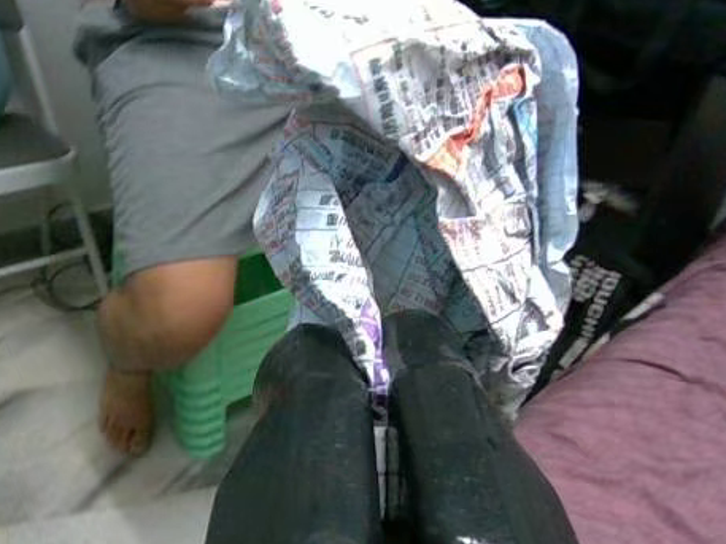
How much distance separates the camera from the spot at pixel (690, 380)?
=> 69.2 centimeters.
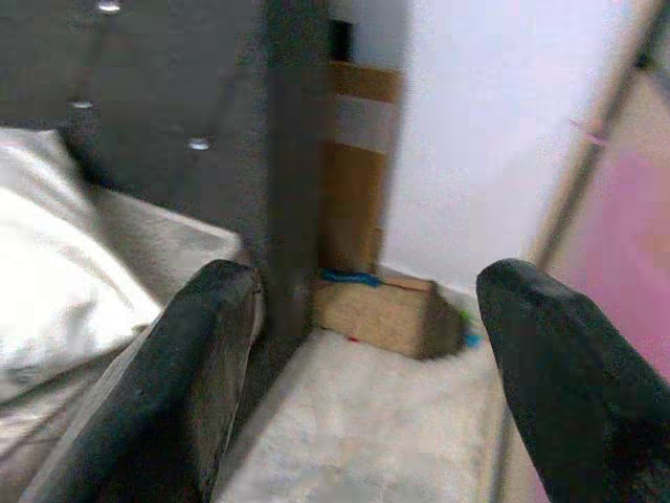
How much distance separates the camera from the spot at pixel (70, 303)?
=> 44.4 centimeters.
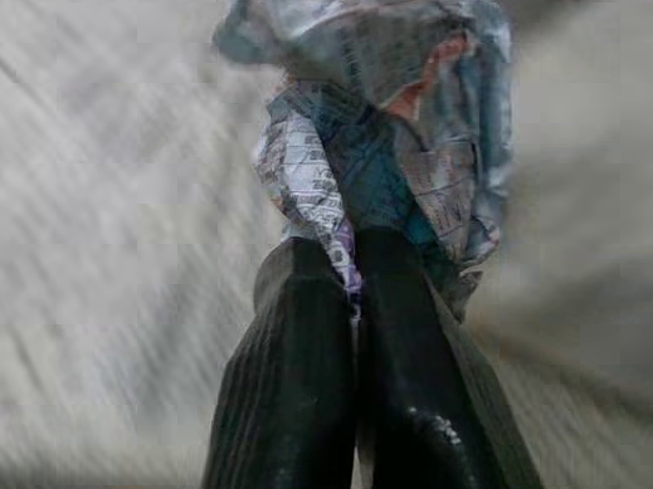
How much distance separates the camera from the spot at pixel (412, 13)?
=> 8.8 centimeters.
